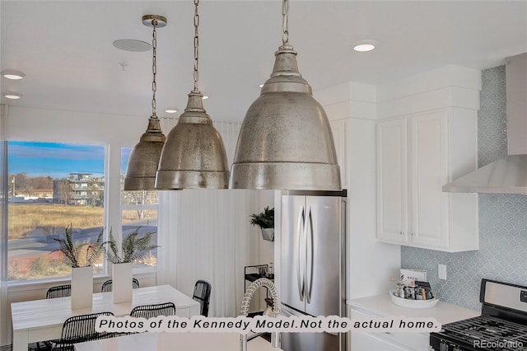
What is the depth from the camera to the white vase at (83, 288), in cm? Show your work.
Opposite edges: (81, 266), (81, 309)
Actual span parallel to the image plane ≈ 37.0 cm
Span in pixels = 309 - 266 = 43 px
Focal length ≈ 410 px
Distance = focal length × actual span / span in pixels = 410 × 37.0 / 43 = 352.8 cm
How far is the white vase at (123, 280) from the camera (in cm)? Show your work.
Opposite edges: (122, 262), (122, 303)
Actual span parallel to the image plane ≈ 37.3 cm
Span in pixels = 303 - 262 = 41 px
Distance = focal length × actual span / span in pixels = 410 × 37.3 / 41 = 373.0 cm
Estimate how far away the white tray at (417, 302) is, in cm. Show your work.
Opposite edges: (389, 292), (439, 300)
Actual span parallel to the image plane ≈ 38.3 cm
Span in pixels = √((439 - 389)² + (300 - 292)²) = 51 px
Distance = focal length × actual span / span in pixels = 410 × 38.3 / 51 = 307.9 cm
